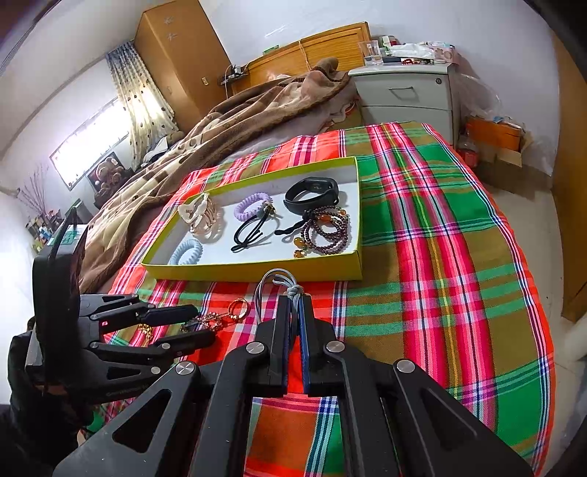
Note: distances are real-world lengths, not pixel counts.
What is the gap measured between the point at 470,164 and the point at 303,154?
86.0cm

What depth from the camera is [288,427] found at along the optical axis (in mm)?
113

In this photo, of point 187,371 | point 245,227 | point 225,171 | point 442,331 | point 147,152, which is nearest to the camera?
point 187,371

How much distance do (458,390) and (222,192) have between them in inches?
14.24

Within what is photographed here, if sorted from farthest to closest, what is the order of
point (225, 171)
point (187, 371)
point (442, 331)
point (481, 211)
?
point (225, 171)
point (481, 211)
point (442, 331)
point (187, 371)

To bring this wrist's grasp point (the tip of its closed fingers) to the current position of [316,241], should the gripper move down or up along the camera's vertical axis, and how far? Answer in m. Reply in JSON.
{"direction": "up", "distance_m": 0.041}

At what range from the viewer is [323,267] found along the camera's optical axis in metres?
0.17

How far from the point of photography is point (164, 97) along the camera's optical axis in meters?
1.83

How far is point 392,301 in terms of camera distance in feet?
0.50

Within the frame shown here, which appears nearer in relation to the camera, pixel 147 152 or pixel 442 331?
pixel 442 331

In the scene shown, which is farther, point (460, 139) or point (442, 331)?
point (460, 139)

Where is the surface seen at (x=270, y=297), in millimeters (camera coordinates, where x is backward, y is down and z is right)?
(-195, 45, -19)

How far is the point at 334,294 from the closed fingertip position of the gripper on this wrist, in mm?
55

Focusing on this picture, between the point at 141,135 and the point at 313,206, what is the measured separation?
267.2cm

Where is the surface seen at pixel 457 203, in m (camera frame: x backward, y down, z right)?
(-0.182, -0.044, 0.169)

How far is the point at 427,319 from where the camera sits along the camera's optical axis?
13.1cm

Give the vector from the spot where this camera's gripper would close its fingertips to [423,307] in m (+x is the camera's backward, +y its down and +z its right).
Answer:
(-0.009, 0.007, 0.093)

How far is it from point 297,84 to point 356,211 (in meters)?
1.06

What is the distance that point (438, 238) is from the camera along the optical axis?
169 mm

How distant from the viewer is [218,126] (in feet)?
3.36

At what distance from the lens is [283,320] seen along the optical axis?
9.5 cm

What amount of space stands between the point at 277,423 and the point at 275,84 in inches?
61.44

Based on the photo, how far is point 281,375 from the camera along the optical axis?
6.7 cm

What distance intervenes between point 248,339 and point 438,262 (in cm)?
16.9

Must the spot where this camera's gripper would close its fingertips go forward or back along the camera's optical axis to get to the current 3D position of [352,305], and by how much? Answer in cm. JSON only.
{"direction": "forward", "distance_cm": 3.3}

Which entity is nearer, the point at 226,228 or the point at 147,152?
the point at 226,228

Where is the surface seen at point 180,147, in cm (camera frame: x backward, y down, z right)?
(-106.0, -55.1, -62.1)
